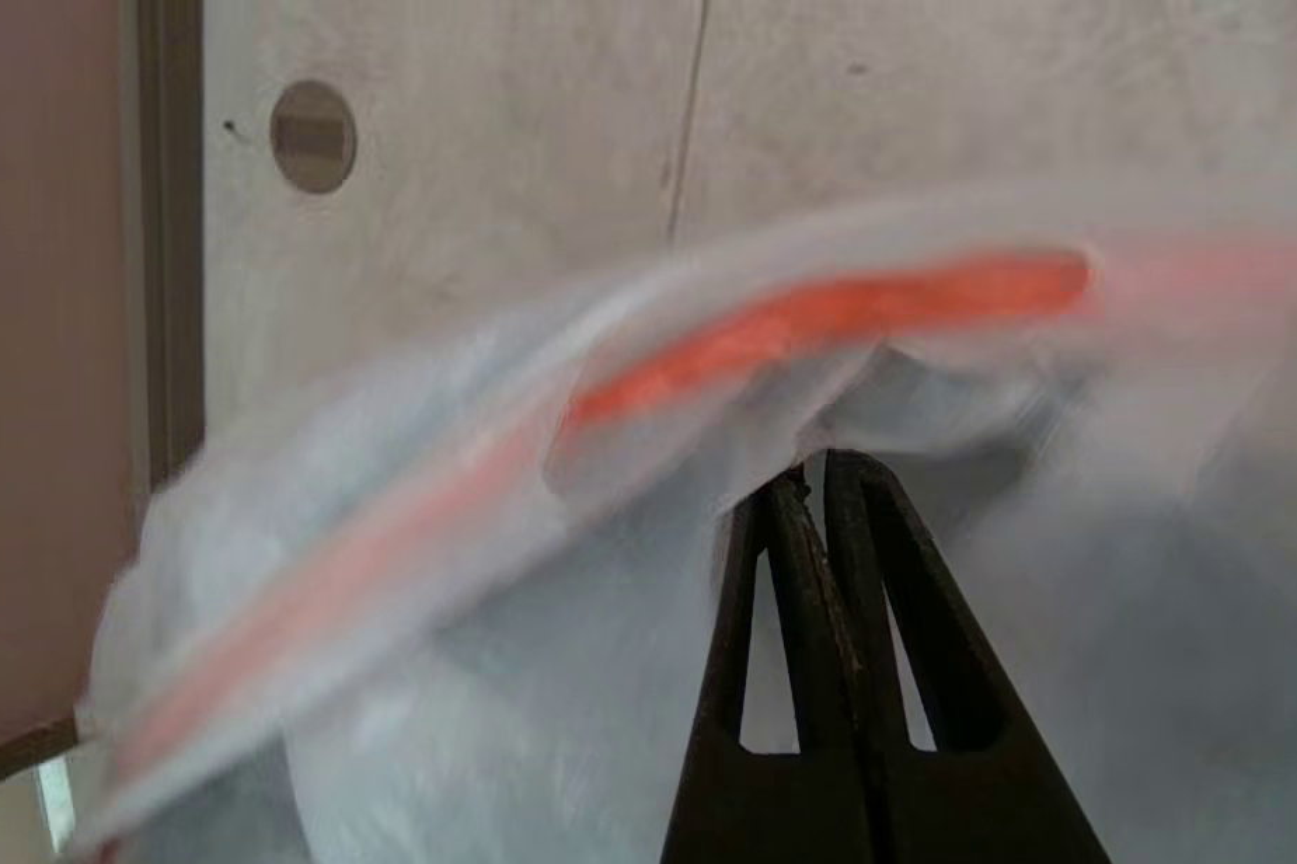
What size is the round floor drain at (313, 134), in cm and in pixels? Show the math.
Actual span ~ 6.0 cm
Edges: (313, 80), (313, 192)
Span in the image = 192 - 80 = 112 px
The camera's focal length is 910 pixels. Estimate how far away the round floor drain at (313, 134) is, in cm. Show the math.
Distance from the camera = focal length * actual span / span in the image = 910 * 6.0 / 112 = 48.8 cm
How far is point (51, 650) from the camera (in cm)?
54.6
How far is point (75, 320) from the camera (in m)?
0.50
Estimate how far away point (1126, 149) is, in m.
0.37
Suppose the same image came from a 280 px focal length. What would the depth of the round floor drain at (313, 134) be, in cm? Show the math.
Distance from the camera = focal length * actual span / span in the image = 280 * 6.0 / 112 = 15.0 cm
